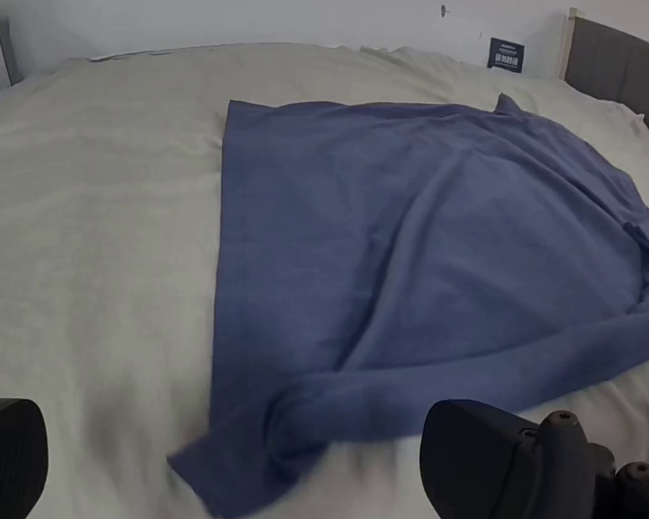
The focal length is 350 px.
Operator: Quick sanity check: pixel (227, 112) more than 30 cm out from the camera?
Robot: yes
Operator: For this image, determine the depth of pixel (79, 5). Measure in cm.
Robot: 75.8 cm
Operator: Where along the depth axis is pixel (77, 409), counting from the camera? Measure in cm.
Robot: 14.2 cm
